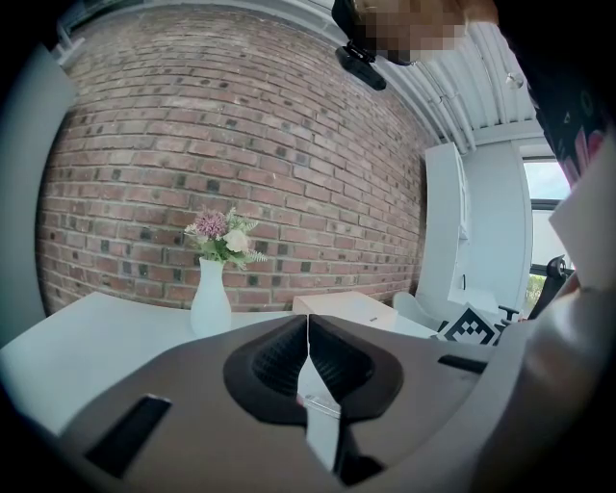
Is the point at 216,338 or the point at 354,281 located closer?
the point at 216,338

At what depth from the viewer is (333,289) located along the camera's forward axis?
64.5cm

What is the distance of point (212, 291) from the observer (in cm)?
29.0

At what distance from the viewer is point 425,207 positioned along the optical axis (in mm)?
1075

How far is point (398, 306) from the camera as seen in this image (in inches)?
29.36

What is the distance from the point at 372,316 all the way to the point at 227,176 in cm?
65.9

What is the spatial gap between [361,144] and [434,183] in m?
0.734

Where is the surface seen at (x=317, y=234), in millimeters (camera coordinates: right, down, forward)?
(42, -36, 584)

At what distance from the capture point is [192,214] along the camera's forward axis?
1.241ft

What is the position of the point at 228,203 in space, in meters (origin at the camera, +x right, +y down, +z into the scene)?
(-0.253, -0.129, 0.427)

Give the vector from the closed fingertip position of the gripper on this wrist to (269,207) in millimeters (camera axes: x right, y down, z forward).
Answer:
(-137, -179, 381)

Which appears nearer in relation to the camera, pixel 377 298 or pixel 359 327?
pixel 359 327

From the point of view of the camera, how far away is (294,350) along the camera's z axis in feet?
0.260

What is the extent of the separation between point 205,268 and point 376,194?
32.79 inches

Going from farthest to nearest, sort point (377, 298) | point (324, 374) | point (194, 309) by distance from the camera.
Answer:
point (377, 298) → point (194, 309) → point (324, 374)

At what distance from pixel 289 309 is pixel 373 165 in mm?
856

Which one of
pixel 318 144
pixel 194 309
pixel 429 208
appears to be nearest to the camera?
pixel 194 309

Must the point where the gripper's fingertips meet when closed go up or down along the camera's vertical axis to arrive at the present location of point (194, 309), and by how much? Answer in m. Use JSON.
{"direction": "down", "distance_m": 0.101}

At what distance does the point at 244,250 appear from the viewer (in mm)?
323

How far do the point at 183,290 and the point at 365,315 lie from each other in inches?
23.64

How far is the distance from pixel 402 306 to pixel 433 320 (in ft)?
0.778

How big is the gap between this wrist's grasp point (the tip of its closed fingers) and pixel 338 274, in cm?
56.6

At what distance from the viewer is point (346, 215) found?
64.9 centimetres

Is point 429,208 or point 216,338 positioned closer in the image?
point 216,338

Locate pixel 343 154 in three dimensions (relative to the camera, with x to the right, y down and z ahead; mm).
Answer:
(173, -423, 616)

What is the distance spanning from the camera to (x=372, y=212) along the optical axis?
72.7cm

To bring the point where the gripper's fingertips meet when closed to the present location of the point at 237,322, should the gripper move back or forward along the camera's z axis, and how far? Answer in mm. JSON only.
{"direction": "forward", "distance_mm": 287}
